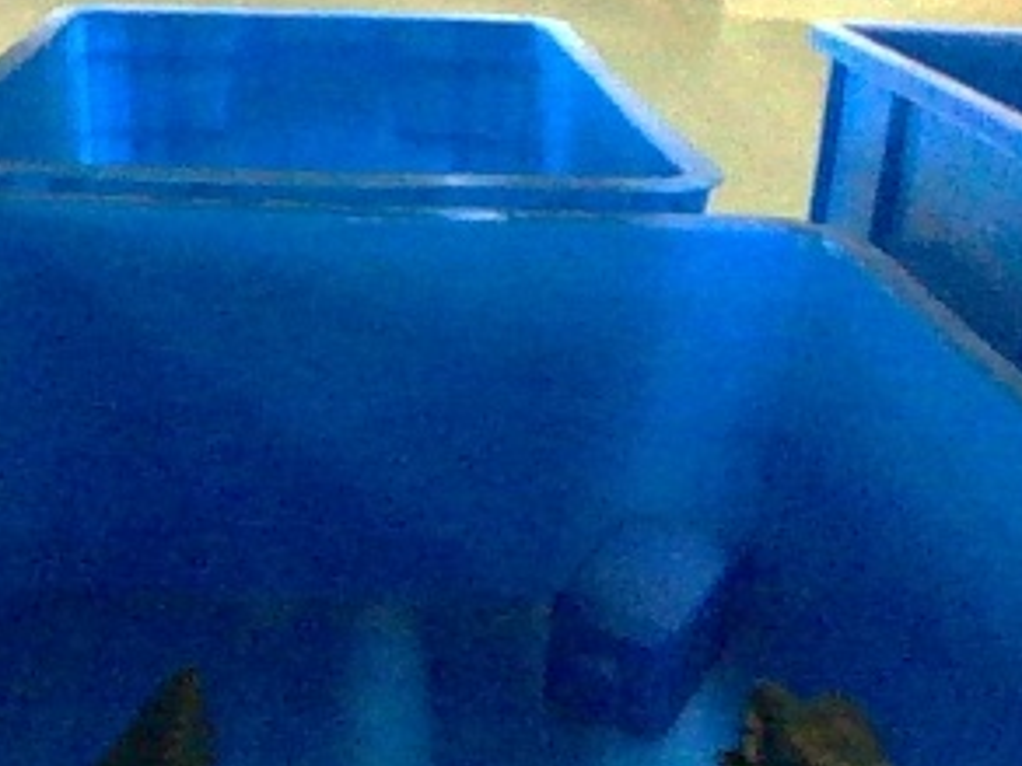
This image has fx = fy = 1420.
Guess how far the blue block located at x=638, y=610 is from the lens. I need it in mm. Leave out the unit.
465
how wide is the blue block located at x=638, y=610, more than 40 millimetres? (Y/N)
Y
